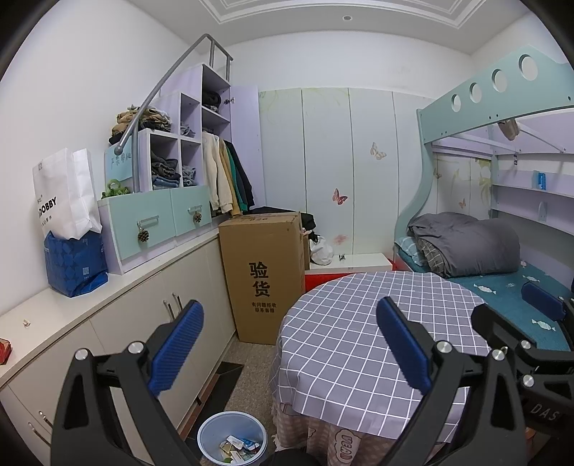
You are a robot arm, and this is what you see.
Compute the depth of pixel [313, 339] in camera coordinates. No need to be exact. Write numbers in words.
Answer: forty-three centimetres
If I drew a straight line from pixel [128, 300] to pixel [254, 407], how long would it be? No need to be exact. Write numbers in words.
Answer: eighty centimetres
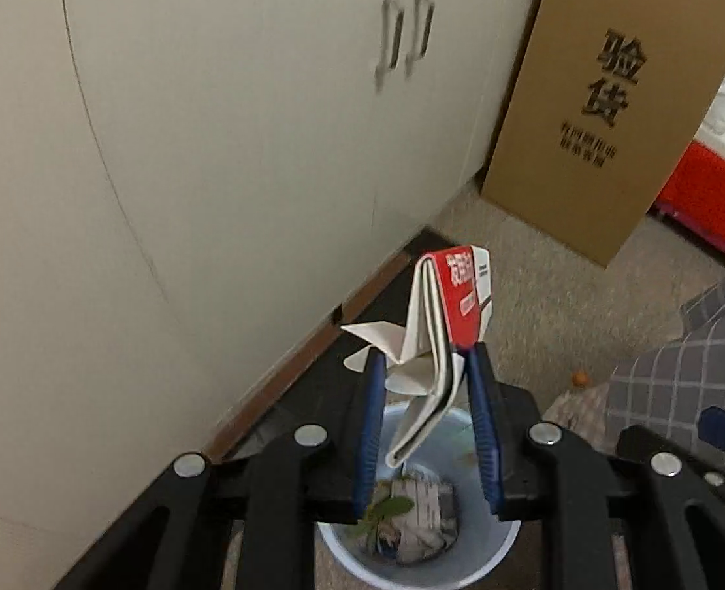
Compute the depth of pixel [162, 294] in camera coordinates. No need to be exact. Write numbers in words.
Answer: thirty-nine centimetres
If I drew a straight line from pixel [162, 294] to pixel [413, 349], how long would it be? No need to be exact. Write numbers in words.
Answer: thirty-five centimetres
